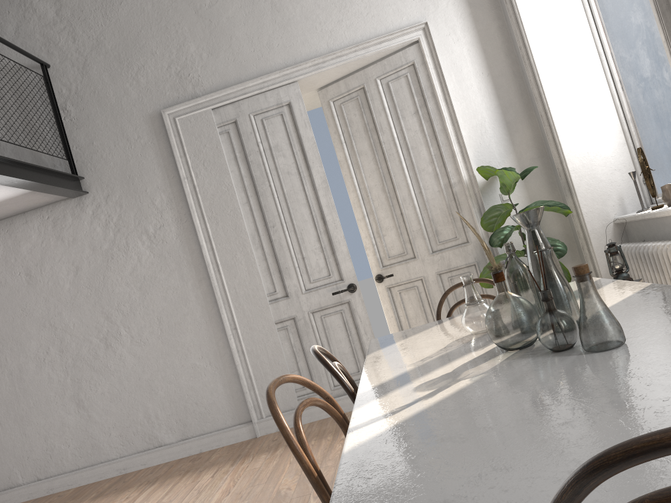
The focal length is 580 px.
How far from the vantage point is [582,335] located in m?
1.43

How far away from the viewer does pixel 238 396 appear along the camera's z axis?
197 inches

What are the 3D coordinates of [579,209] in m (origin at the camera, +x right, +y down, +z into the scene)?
(1.84, -0.36, 4.39)

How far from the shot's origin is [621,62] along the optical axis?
416 centimetres

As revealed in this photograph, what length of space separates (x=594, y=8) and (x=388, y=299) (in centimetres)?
281

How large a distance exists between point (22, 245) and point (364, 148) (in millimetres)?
3172

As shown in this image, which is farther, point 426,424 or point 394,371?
point 394,371

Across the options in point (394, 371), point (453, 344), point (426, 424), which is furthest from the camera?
point (453, 344)

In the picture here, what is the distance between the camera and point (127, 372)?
5092mm

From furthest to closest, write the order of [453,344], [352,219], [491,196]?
1. [352,219]
2. [491,196]
3. [453,344]

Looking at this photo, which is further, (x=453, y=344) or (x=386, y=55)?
(x=386, y=55)

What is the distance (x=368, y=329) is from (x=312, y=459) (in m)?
3.54

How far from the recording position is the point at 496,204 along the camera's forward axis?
479 centimetres

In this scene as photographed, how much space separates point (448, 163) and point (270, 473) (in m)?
2.80

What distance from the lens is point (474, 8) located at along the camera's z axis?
481cm

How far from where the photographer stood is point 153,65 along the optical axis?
5.07m

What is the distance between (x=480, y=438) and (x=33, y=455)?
5265 mm

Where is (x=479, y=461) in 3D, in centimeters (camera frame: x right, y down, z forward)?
(24, 34, 96)

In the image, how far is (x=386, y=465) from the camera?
107 centimetres

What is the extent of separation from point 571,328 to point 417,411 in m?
0.47

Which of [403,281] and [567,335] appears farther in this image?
[403,281]

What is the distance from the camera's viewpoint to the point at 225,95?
16.4ft

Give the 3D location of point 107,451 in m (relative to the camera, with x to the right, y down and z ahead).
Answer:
(-2.00, 1.72, 5.11)
